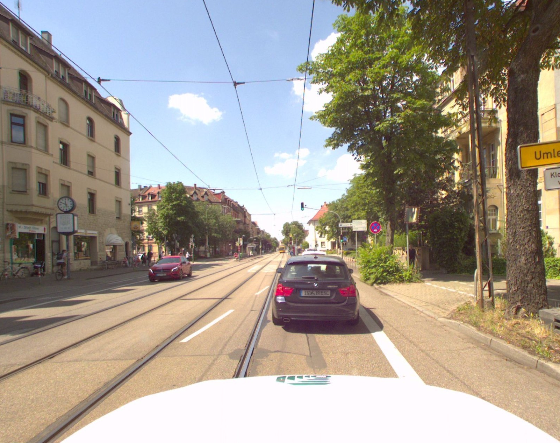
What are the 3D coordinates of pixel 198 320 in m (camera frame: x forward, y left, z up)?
(7.53, 1.80, -2.19)

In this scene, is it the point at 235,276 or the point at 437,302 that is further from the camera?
the point at 235,276

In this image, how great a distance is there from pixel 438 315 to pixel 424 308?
107 centimetres

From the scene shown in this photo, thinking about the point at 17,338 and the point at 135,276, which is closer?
the point at 17,338

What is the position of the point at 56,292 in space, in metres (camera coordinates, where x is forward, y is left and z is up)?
(16.84, 10.70, -3.41)

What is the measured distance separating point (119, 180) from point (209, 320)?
35179mm

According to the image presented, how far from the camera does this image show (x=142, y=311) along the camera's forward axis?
9093mm

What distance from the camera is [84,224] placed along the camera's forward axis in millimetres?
31145

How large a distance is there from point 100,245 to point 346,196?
114 feet

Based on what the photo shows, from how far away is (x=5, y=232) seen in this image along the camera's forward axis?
73.3 ft

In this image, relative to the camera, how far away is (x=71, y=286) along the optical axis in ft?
63.3

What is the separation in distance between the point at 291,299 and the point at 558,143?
4802 millimetres

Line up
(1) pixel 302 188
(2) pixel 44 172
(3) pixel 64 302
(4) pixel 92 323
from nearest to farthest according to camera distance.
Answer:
(4) pixel 92 323
(3) pixel 64 302
(2) pixel 44 172
(1) pixel 302 188

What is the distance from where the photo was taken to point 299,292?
20.2 feet

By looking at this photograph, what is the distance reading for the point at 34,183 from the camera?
78.2ft

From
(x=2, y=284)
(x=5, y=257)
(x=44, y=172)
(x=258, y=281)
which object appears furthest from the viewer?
(x=44, y=172)

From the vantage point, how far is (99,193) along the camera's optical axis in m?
34.1

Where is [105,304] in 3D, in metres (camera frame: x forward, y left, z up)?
(10.86, 5.43, -2.60)

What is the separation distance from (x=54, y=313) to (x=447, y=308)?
10.6 meters

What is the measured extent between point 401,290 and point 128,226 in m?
35.0

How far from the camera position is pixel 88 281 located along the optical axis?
21895mm

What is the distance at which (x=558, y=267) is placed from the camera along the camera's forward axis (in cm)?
1432

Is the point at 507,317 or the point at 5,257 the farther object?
the point at 5,257
